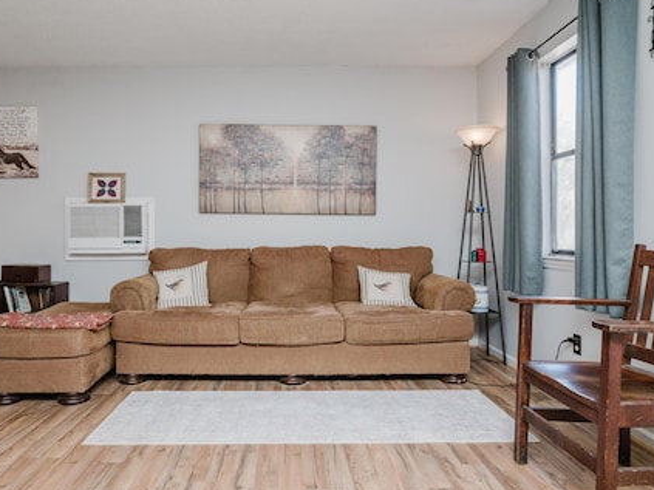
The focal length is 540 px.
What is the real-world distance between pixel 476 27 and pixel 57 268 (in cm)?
390

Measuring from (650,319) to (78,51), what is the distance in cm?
427

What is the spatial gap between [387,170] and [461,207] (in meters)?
0.73

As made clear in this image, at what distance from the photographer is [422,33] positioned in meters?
4.00

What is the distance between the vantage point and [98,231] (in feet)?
15.0

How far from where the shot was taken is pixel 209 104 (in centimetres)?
467

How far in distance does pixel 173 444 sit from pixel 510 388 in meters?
2.14

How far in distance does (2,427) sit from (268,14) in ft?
9.61

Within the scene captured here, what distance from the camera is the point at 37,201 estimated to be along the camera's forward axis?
4.58 meters

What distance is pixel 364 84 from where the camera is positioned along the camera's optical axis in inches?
187

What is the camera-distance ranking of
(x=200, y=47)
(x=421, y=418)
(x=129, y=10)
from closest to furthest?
(x=421, y=418), (x=129, y=10), (x=200, y=47)

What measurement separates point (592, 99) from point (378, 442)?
1.98 meters

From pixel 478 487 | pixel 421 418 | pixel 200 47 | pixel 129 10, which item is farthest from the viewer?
pixel 200 47

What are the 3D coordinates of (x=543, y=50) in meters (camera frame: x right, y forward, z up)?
(1.39, 3.57, 1.26)

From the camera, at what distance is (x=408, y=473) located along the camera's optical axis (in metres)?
2.14

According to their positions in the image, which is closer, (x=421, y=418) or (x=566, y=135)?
(x=421, y=418)

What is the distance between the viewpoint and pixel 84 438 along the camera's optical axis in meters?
2.46

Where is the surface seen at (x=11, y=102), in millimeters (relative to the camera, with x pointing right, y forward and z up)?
(-2760, 4572, 1243)

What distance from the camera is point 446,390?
3378mm

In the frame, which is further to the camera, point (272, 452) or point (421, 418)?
point (421, 418)

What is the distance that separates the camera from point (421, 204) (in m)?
4.78

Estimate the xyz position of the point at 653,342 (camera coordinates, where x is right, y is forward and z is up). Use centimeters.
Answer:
(125, 213, -38)

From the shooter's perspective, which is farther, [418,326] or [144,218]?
[144,218]
